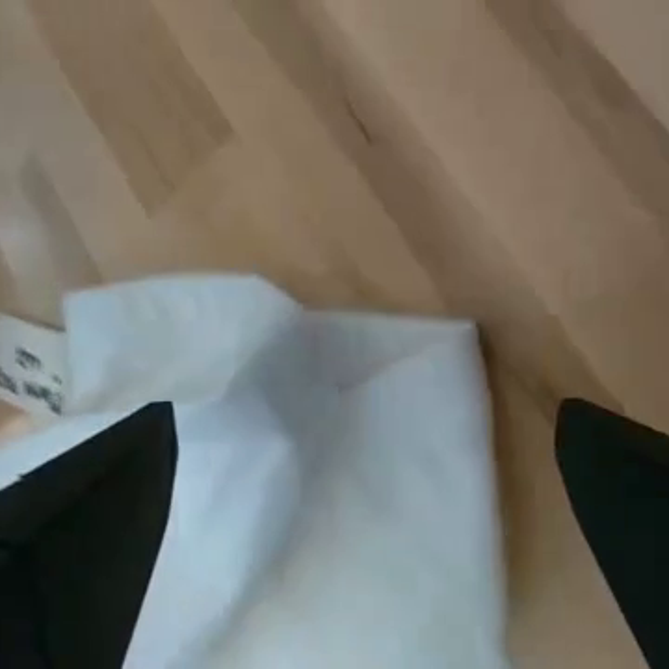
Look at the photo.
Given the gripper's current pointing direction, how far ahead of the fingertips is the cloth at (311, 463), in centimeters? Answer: Around 4.9 centimeters
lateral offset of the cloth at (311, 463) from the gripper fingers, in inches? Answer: 0.6 inches to the left
